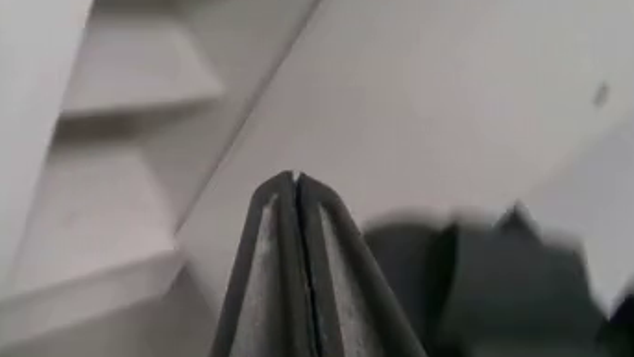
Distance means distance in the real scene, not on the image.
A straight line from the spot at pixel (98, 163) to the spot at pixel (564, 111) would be 41.6cm long.
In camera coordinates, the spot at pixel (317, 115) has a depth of 46.8cm.
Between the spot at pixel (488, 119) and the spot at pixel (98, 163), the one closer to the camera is the spot at pixel (488, 119).
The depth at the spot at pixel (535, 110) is 38.0cm.
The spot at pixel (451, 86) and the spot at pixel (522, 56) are 4.6cm apart.
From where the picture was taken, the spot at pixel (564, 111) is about 37.1cm away.
